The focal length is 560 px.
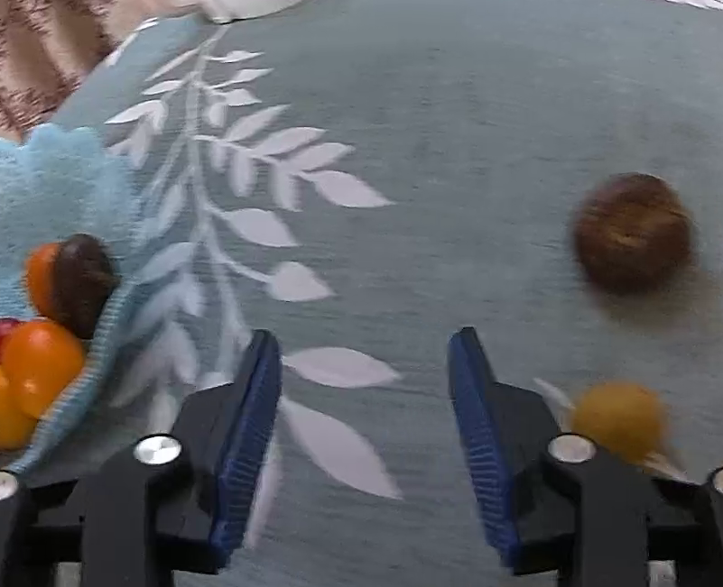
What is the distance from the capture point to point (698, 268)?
171 millimetres

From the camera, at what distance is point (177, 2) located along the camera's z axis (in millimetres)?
367

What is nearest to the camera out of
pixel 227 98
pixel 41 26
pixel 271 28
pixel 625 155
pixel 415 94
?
pixel 625 155

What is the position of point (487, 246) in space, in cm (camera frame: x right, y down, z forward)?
(4.8, -1.7, 20.7)

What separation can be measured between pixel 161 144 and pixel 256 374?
9.99 inches

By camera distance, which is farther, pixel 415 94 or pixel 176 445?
pixel 415 94

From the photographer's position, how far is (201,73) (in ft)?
1.16

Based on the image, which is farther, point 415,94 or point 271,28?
point 271,28

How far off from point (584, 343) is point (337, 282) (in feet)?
0.32

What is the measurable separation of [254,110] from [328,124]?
5.6 cm

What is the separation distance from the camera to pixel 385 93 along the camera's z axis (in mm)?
276

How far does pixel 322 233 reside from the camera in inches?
9.33

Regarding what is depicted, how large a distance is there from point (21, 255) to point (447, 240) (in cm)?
24.4

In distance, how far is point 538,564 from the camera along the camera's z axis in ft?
0.23

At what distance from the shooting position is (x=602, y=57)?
0.787 ft

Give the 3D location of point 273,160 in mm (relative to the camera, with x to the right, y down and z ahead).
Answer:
(-45, -67, 274)

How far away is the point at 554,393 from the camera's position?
0.553 feet

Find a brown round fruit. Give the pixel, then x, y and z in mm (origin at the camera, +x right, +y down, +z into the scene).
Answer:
(634, 231), at (89, -18, 166)

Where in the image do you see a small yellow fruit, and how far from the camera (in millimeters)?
[618,416], 137 millimeters
